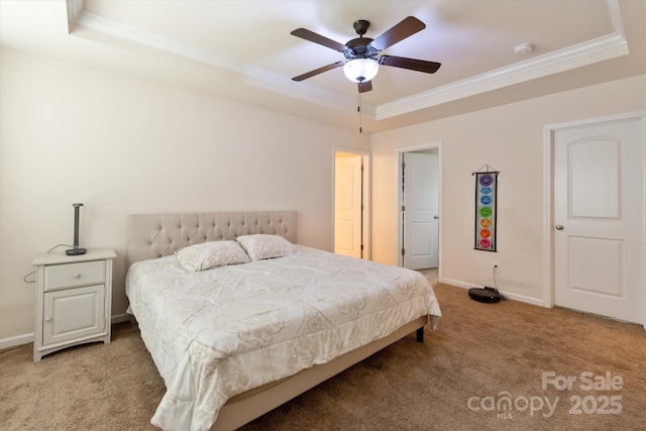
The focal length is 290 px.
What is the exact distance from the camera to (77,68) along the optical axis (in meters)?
2.63

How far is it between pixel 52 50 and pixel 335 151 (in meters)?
3.42

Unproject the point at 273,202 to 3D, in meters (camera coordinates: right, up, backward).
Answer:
(-0.69, 0.18, -3.97)

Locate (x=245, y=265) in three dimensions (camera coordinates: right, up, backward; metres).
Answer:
(-0.73, -0.48, -2.73)

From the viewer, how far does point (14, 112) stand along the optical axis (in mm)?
2387

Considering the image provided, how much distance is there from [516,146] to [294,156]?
2881 millimetres

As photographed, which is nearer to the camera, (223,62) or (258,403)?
(258,403)

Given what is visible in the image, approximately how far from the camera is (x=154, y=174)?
3.04 meters

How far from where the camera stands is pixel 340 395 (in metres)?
1.84

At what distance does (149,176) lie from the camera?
9.89 ft

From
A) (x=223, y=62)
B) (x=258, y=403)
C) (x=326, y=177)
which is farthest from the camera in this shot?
(x=326, y=177)

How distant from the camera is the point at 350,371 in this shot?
6.86 ft

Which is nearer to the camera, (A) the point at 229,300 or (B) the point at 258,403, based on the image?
(B) the point at 258,403

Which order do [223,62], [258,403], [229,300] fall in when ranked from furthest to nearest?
[223,62], [229,300], [258,403]

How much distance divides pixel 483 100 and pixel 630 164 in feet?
5.11

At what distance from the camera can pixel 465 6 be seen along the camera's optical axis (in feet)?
6.85

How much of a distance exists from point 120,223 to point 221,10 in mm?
2162

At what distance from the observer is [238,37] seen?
2486 millimetres

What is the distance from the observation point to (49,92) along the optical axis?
2.52 metres

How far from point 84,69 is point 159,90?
2.03 feet

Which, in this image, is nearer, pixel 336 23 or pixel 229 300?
pixel 229 300

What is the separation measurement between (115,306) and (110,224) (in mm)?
815

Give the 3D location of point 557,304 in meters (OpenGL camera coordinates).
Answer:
(2.76, -1.04, -3.38)
